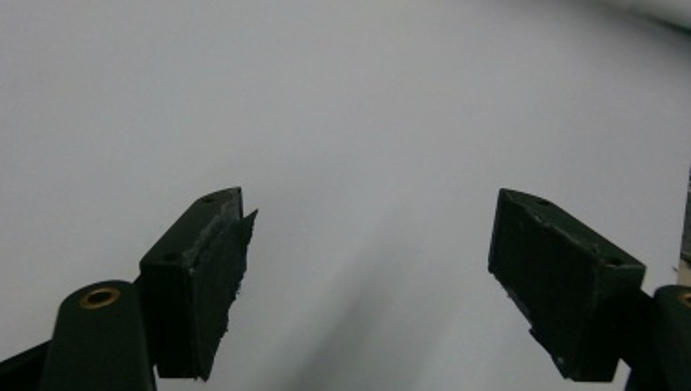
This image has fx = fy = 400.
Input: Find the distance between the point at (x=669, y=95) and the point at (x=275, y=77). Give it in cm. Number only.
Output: 29.3
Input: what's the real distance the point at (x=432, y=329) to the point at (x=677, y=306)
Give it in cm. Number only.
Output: 11.3
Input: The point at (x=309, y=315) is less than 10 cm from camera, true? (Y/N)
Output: N
